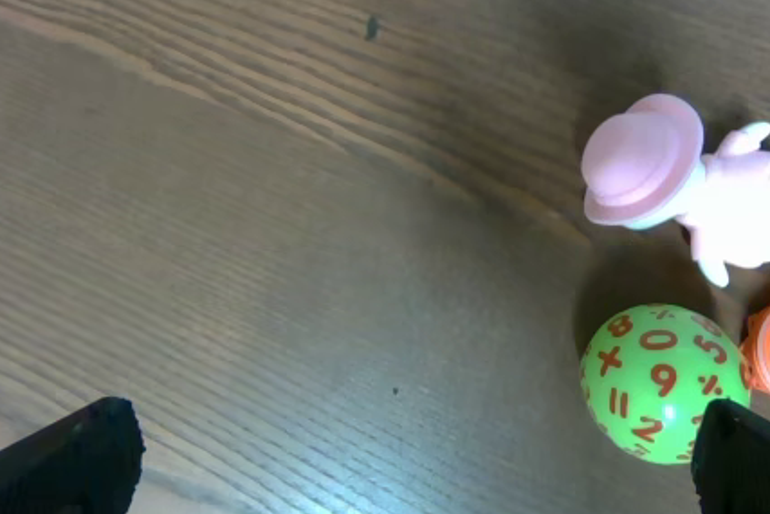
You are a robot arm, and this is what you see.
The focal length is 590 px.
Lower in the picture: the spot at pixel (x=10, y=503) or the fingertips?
The spot at pixel (x=10, y=503) is lower in the picture.
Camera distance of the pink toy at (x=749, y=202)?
Close to 0.257 m.
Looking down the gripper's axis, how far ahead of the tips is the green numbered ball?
0.110 m.
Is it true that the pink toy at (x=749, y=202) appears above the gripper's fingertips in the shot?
Yes.
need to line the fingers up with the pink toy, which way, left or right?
Right, that's it.
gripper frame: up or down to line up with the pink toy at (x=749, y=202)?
The gripper should go down.
